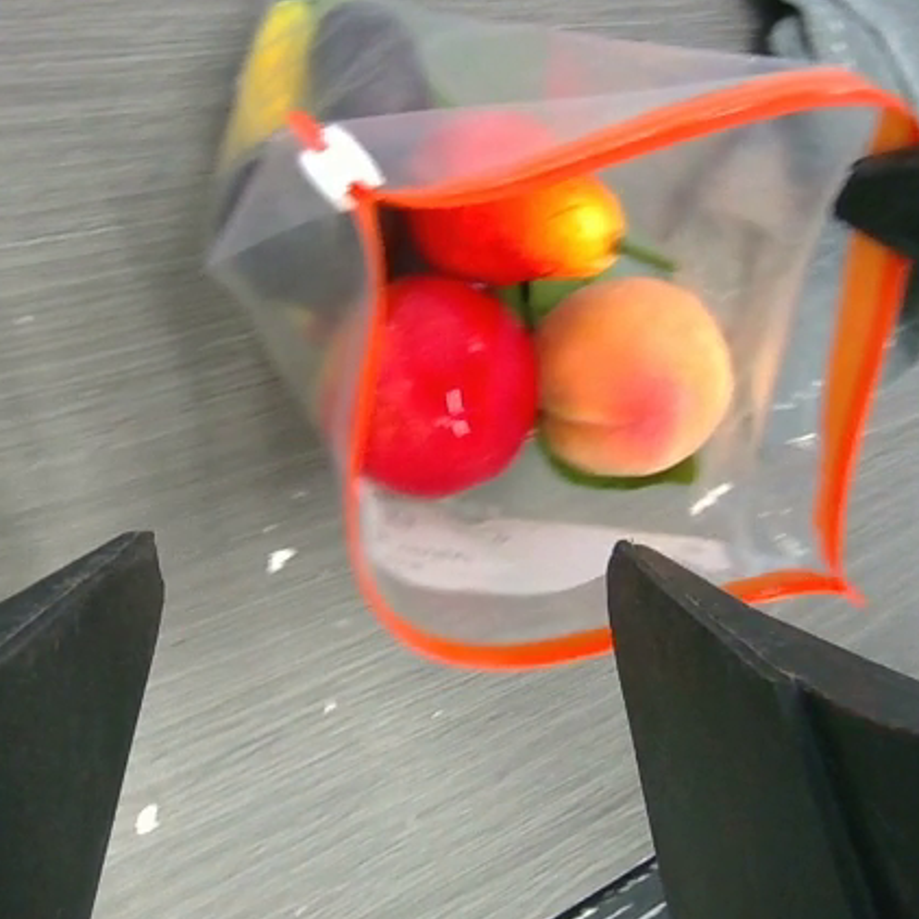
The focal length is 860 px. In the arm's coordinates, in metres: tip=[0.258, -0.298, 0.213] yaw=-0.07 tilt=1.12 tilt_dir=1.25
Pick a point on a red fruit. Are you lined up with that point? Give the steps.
Red fruit: pixel (454, 388)
Where the gripper would land, going straight down: (152, 585)
Error right in the picture ≈ 0.070 m
Error up in the picture ≈ 0.060 m
Picture right, in the arm's axes = (cos(yaw), sin(yaw)) = (cos(-0.07), sin(-0.07)) = (0.998, -0.070)
Picture up, in the arm's axes = (-sin(yaw), cos(yaw)) = (0.070, 0.998)
Move = error right × picture right + error up × picture up = 0.070 × (0.998, -0.070) + 0.060 × (0.070, 0.998) = (0.074, 0.055) m
New position = tip + move = (0.258, -0.298) + (0.074, 0.055) = (0.332, -0.243) m
Distance to move = √(0.074² + 0.055²) = 0.092 m
Lined up (within 0.02 m)? 0.092 ≥ 0.02, so no
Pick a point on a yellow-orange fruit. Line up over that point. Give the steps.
Yellow-orange fruit: pixel (634, 347)
Where the gripper would land, going straight down: (152, 585)
Error right in the picture ≈ 0.129 m
Error up in the picture ≈ 0.077 m
Picture right, in the arm's axes = (cos(yaw), sin(yaw)) = (cos(-0.07), sin(-0.07)) = (0.998, -0.070)
Picture up, in the arm's axes = (-sin(yaw), cos(yaw)) = (0.070, 0.998)
Move = error right × picture right + error up × picture up = 0.129 × (0.998, -0.070) + 0.077 × (0.070, 0.998) = (0.134, 0.068) m
New position = tip + move = (0.258, -0.298) + (0.134, 0.068) = (0.392, -0.230) m
Distance to move = √(0.134² + 0.068²) = 0.150 m
Lined up before the move (within 0.02 m)? 0.150 ≥ 0.02, so no
